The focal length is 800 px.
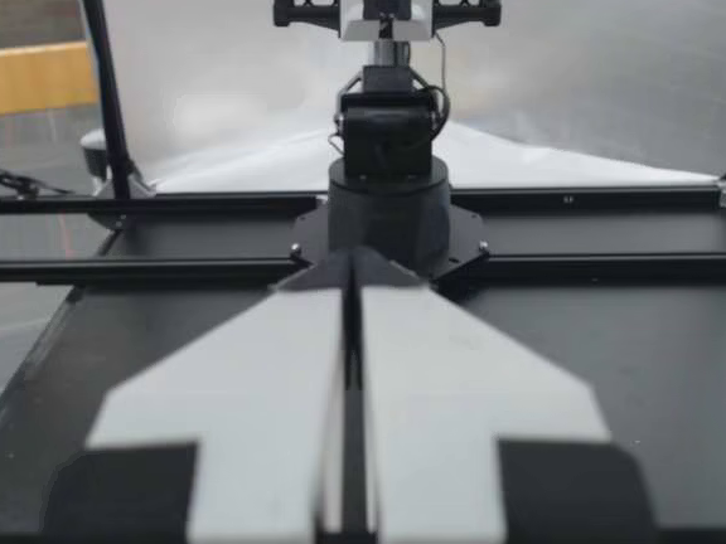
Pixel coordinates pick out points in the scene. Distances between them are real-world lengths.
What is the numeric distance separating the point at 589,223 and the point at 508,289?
196 millimetres

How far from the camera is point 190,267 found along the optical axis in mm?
824

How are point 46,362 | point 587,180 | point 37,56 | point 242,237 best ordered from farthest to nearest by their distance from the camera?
1. point 37,56
2. point 587,180
3. point 242,237
4. point 46,362

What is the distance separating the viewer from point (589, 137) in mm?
1182

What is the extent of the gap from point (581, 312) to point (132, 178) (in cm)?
55.1

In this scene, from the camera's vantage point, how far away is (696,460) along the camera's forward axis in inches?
22.67

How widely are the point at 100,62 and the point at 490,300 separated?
1.706ft

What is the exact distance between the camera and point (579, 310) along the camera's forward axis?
762mm

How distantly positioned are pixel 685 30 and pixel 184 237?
0.712m

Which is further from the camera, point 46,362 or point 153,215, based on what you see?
point 153,215

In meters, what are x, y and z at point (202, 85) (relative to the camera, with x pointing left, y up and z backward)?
(0.227, 0.265, -1.134)

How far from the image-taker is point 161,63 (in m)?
1.104

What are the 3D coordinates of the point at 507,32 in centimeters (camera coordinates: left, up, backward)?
(-20.7, 34.5, -116.0)

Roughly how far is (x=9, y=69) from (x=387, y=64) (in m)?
1.622

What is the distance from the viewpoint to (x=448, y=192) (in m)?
0.821

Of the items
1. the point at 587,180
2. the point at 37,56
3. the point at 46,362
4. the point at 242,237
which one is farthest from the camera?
the point at 37,56

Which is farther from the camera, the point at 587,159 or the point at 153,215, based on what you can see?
the point at 587,159

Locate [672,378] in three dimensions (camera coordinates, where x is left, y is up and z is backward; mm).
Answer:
(-254, -88, -663)

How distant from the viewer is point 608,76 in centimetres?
114.0

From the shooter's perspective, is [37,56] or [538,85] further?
[37,56]

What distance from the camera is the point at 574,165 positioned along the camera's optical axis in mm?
1112

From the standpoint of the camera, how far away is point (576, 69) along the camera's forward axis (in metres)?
1.150

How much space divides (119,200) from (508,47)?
594 millimetres
